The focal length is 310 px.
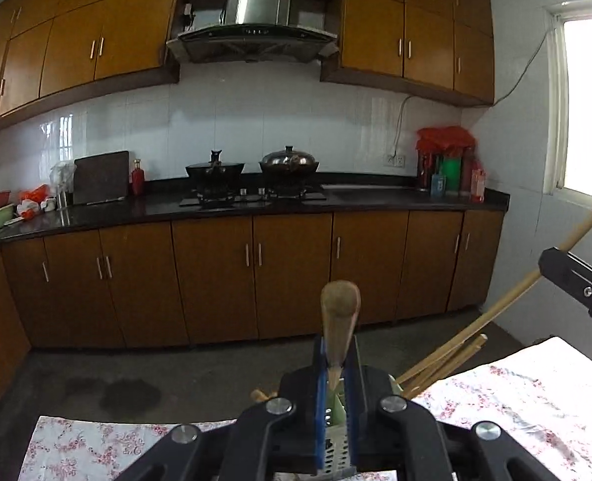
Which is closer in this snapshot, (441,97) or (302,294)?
(302,294)

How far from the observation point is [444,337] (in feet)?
5.211

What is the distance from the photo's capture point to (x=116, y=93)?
1.539m

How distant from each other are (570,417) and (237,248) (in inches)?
53.22

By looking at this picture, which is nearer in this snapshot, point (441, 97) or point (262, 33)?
point (262, 33)

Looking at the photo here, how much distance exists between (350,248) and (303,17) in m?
1.532

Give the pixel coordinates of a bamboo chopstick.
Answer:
(510, 298)

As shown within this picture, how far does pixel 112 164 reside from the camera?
5.267 feet

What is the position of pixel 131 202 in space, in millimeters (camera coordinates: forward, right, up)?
(1540, -930, 230)

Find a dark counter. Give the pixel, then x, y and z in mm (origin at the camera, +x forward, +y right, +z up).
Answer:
(247, 206), at (1370, -220, 156)

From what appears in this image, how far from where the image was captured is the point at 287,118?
1.798 meters

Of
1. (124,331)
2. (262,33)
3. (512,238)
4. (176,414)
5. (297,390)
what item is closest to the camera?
(297,390)

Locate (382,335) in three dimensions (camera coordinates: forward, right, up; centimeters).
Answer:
(165.4, 49.3, -54.6)

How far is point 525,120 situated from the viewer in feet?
4.512

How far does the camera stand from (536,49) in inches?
44.86

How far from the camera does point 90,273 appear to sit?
126.7 cm

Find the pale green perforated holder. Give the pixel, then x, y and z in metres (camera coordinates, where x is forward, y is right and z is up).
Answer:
(335, 459), at (0.292, 0.040, -0.258)

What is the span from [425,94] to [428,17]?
561mm

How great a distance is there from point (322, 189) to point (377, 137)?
0.571m

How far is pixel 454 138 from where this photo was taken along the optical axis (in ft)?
5.960
